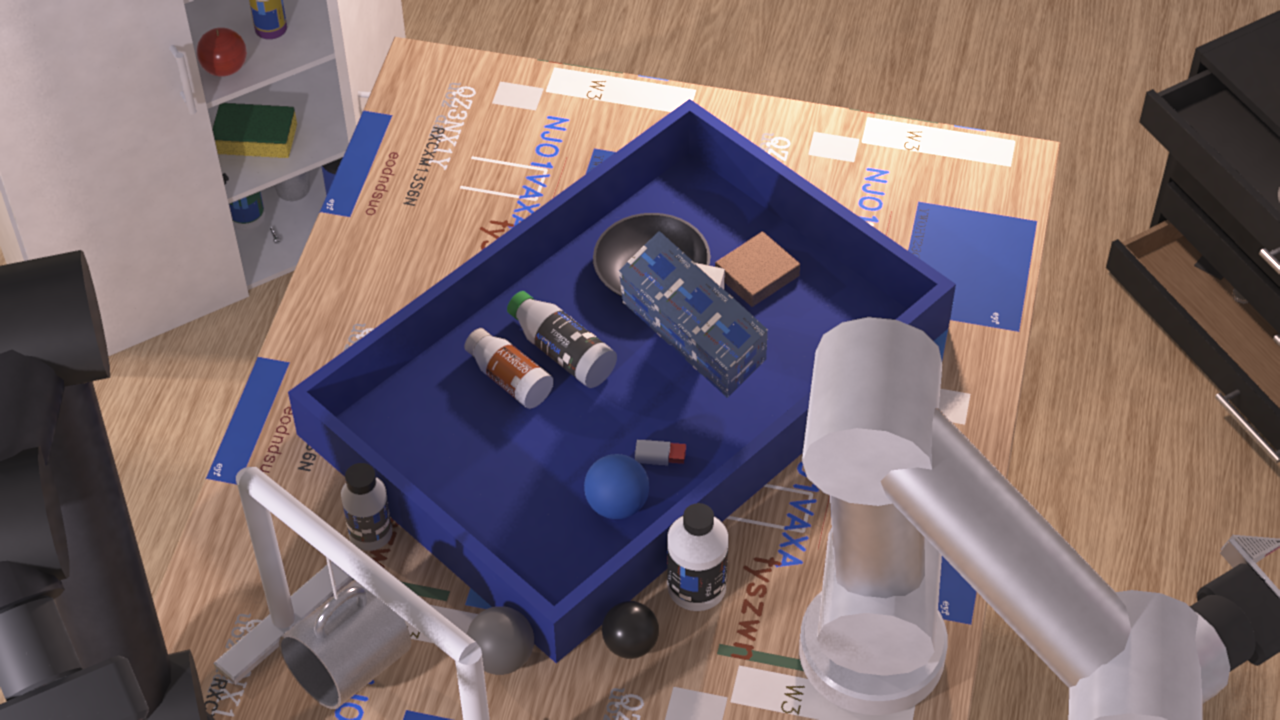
Question: In this picture, how far from the camera is the bottle at [697, 559]? (Unit: meters)
Answer: 2.20 metres

Question: In this picture, how far from the camera is pixel [718, 237]? (Unit: meters)
Answer: 2.57 metres

Question: In this picture, how far from the camera is the plug at [659, 452]? (Unit: meters)
Answer: 2.37 metres

Question: In this picture, how far from the camera is the mug at [344, 645]? (Unit: meters)
Answer: 2.11 metres

